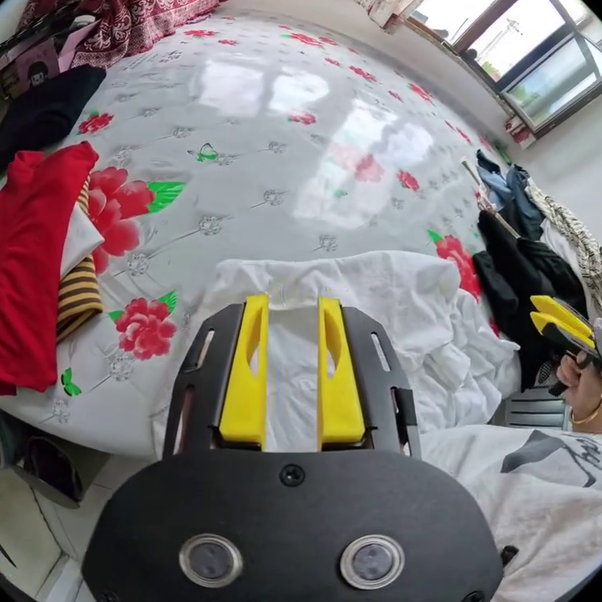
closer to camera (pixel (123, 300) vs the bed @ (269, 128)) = Pixel (123, 300).
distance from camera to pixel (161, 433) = 219 mm.
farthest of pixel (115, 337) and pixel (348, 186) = Pixel (348, 186).
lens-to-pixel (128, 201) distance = 273 mm.
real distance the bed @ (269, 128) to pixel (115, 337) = 481 mm.
